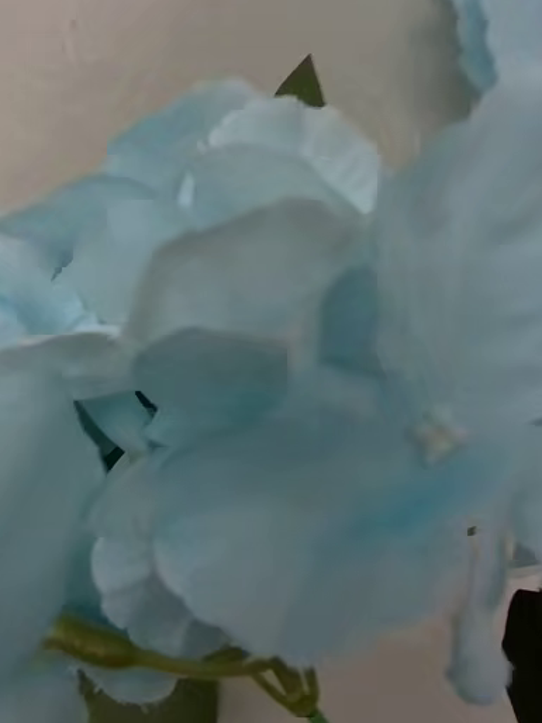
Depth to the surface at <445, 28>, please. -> 5.0 in, roughly.
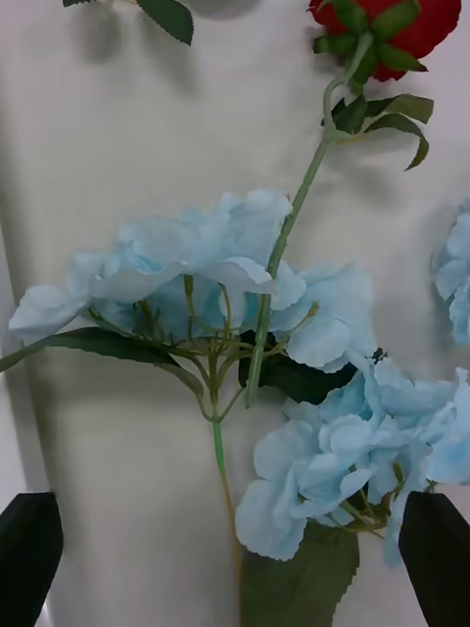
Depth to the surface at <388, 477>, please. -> 8.0 in, roughly.
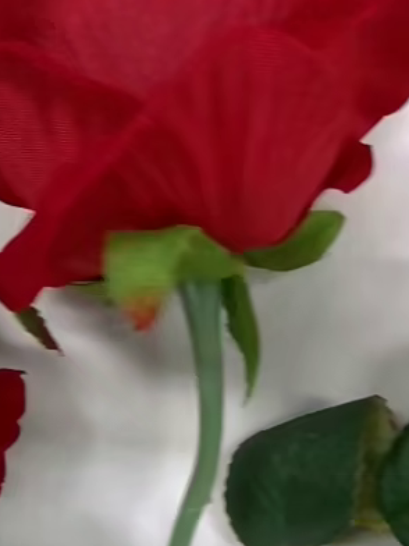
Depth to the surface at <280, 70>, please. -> 2.7 in, roughly.
